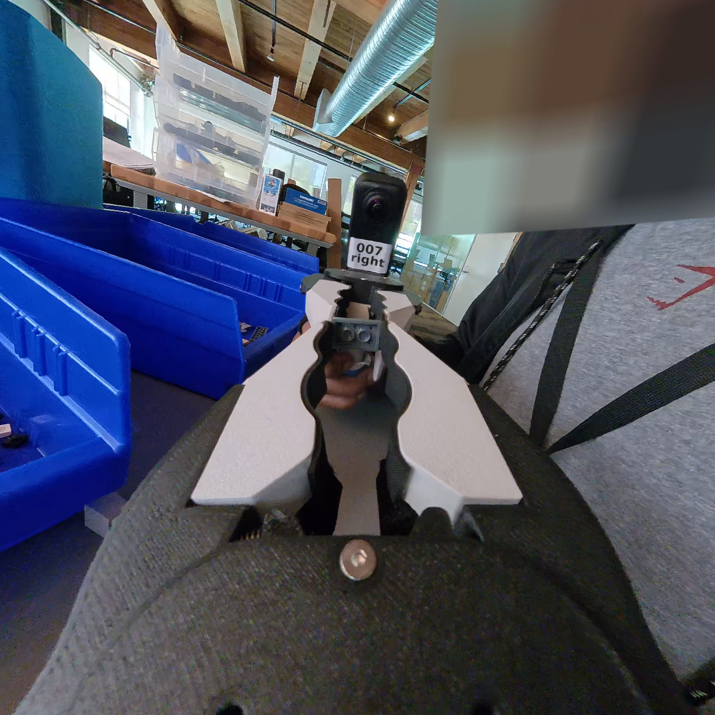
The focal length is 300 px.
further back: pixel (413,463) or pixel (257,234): pixel (257,234)
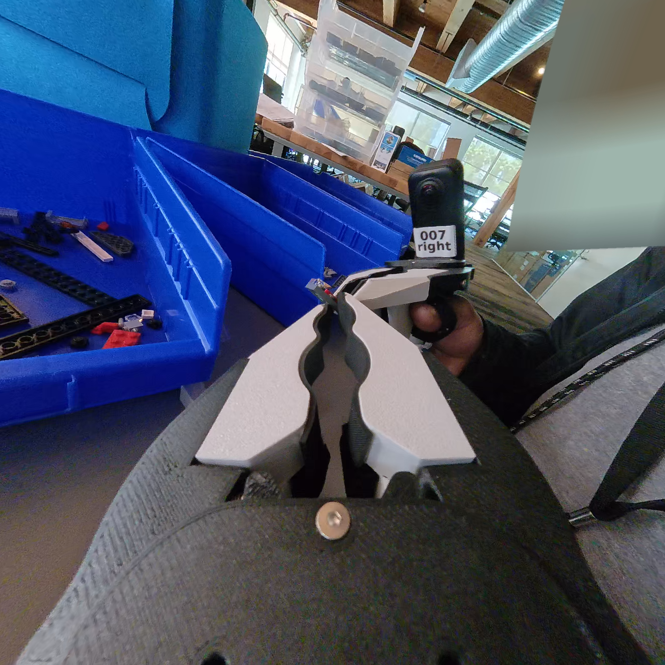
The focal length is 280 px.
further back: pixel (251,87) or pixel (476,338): pixel (251,87)
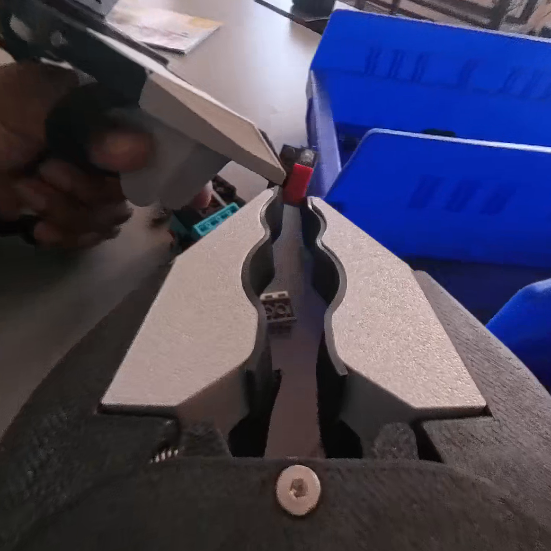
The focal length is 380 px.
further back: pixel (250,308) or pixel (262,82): pixel (262,82)
